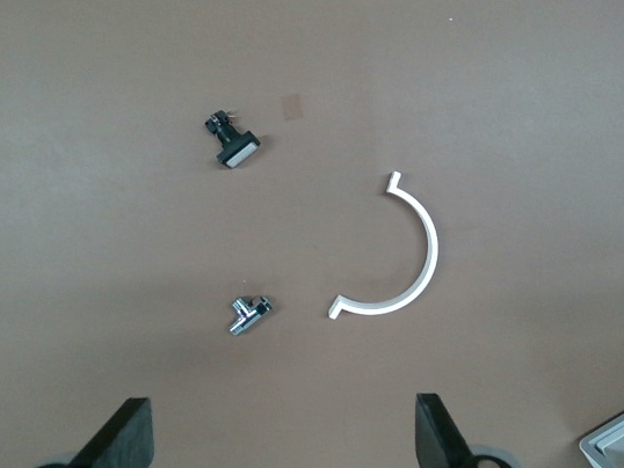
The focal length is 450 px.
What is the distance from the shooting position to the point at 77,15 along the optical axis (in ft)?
1.785

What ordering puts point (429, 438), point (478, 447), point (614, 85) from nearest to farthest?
1. point (429, 438)
2. point (614, 85)
3. point (478, 447)

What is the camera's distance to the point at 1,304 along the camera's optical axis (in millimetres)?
578

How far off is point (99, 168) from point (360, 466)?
1.667 ft

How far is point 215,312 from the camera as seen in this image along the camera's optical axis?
0.571 metres

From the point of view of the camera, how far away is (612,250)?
54.8 cm

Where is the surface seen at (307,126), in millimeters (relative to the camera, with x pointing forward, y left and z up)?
(547, 5, 130)

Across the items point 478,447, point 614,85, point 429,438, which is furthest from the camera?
point 478,447

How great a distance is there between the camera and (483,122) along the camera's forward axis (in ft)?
1.771

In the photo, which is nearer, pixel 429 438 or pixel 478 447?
pixel 429 438

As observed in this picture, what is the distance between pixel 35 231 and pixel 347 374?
1.437 ft

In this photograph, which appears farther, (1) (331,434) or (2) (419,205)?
(1) (331,434)

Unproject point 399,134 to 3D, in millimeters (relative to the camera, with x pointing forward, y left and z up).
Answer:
(544, -106, 120)

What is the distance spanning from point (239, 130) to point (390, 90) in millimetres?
189

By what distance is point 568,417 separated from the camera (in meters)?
0.569

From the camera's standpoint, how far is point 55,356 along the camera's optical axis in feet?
1.909

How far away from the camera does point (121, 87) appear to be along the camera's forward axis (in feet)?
1.804

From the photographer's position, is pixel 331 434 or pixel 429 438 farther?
pixel 331 434

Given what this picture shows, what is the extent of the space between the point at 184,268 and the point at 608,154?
53.8 cm

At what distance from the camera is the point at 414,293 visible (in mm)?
543

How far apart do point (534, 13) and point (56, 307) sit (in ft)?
2.275

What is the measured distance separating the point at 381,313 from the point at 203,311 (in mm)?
223

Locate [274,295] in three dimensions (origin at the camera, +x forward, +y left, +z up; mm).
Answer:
(566, 47, -78)
